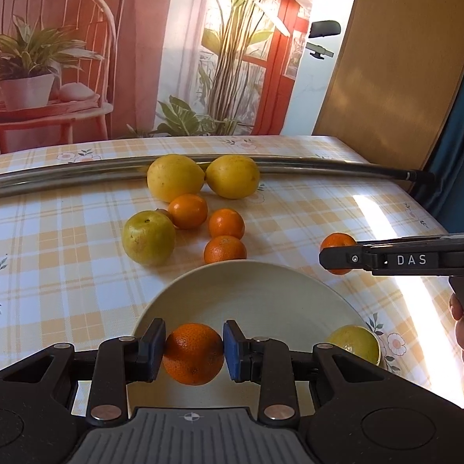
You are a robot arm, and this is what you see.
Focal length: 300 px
1. Which one's nearer, the orange @ 194,349 or the yellow-green fruit @ 174,175?
The orange
2. To grasp the yellow-green fruit @ 174,175, what opening width is needed (centimeters)? Roughly is fine. Don't use digits.
Six centimetres
3. For the log: distance between the cream plate @ 273,301 and the yellow-green fruit @ 174,175 (centimeters)? Roughly is fine. Don't use digits.
Sixteen centimetres
